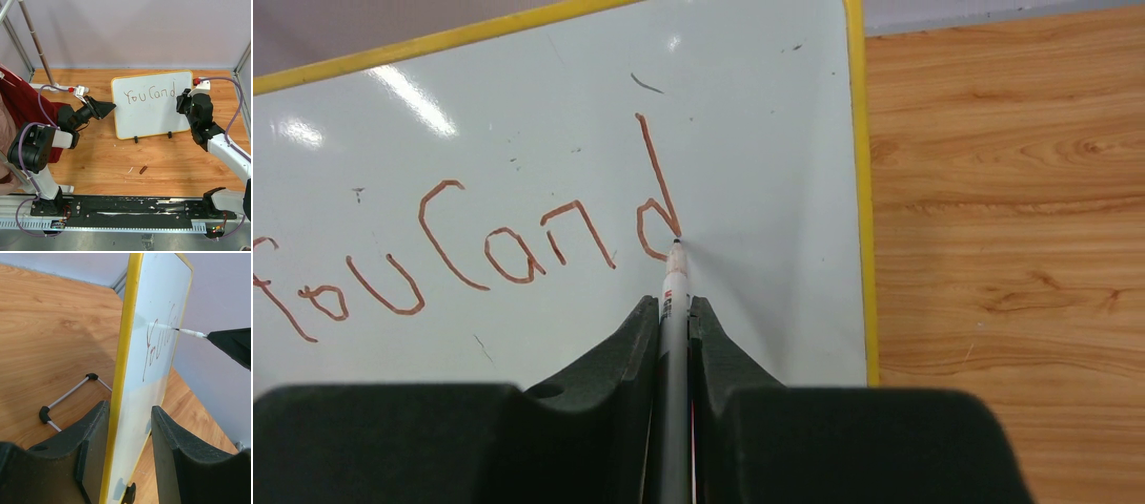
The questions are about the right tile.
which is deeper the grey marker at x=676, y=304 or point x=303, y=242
point x=303, y=242
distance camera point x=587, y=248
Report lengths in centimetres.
approximately 19.7 centimetres
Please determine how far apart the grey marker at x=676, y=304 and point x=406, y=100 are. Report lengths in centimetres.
approximately 13.6 centimetres
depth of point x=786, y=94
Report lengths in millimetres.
approximately 165 millimetres
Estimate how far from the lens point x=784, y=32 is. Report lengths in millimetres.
approximately 156 millimetres
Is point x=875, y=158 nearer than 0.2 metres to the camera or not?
nope
